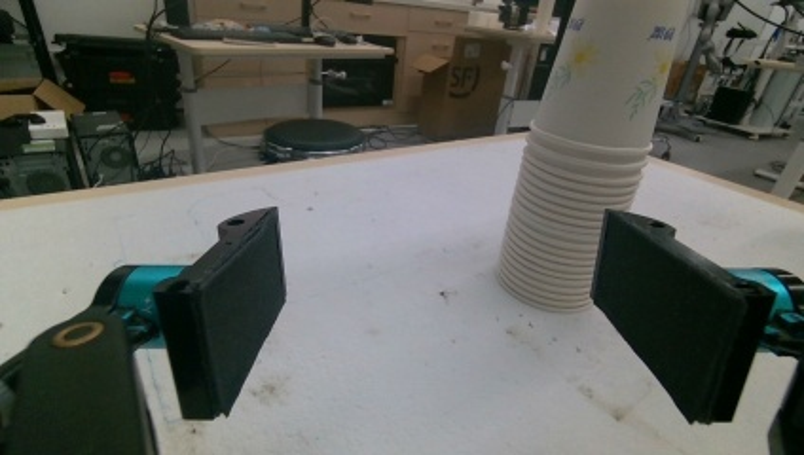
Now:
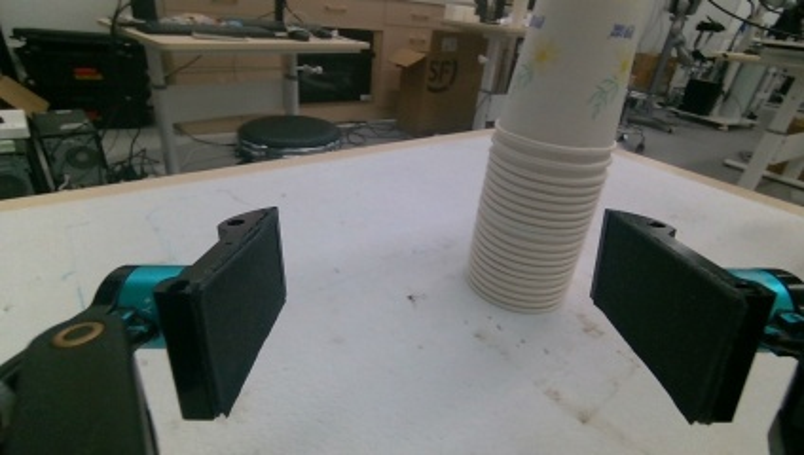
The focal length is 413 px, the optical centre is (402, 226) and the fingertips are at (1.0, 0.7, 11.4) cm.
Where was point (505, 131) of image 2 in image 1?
[541, 131]
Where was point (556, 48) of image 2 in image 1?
[595, 49]
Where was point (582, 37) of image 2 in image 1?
[621, 38]
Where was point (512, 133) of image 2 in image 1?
[548, 133]
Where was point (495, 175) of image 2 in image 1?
[530, 174]
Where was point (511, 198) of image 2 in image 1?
[546, 197]
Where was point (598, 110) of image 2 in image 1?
[636, 111]
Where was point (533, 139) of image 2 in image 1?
[570, 139]
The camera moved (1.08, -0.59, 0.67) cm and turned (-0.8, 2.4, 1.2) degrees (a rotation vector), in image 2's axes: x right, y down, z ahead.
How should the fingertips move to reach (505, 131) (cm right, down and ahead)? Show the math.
In image 1: (541, 131)
Lens distortion: small
Without the rotation = (541, 131) rotated by (0.8, -2.4, -1.2) degrees = (520, 123)
Disparity in x = 520 − 505 = 15 px
Pixels from centre = 520 − 402 = 118 px
Depth = (focal length × move right − pixels from centre × move ahead) / disparity = (413 × 1.08 − 118 × 0.67) / 15 = (446.04 − 79.06) / 15 = 366.98 / 15 = 24.5 cm
Right of the camera = (x − centre x) × depth / focal length = (505 − 402) × 24.5 / 413 = 6.1 cm
Down from the camera = (y − centre y) × depth / focal length = (131 − 226) × 24.5 / 413 = -5.6 cm
Offset = (right, down, depth) − fingertips = (6.1, -5.6, 24.5) − (1.0, 0.7, 11.4) = (5.1, -6.3, 13.1) cm
Between the fingers? no
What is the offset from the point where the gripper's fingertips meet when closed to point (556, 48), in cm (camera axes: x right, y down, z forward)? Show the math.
In image 1: (595, 49)
Lens distortion: small
Without the rotation = (595, 49) rotated by (0.8, -2.4, -1.2) degrees = (572, 42)
Disparity in x = 572 − 556 = 16 px
Pixels from centre = 572 − 402 = 170 px
Depth = (focal length × move right − pixels from centre × move ahead) / disparity = (413 × 1.08 − 170 × 0.67) / 16 = (446.04 − 113.9) / 16 = 332.14 / 16 = 20.8 cm
Right of the camera = (x − centre x) × depth / focal length = (556 − 402) × 20.8 / 413 = 7.8 cm
Down from the camera = (y − centre y) × depth / focal length = (48 − 226) × 20.8 / 413 = -9.0 cm
Offset = (right, down, depth) − fingertips = (7.8, -9.0, 20.8) − (1.0, 0.7, 11.4) = (6.8, -9.7, 9.4) cm
Between the fingers? no
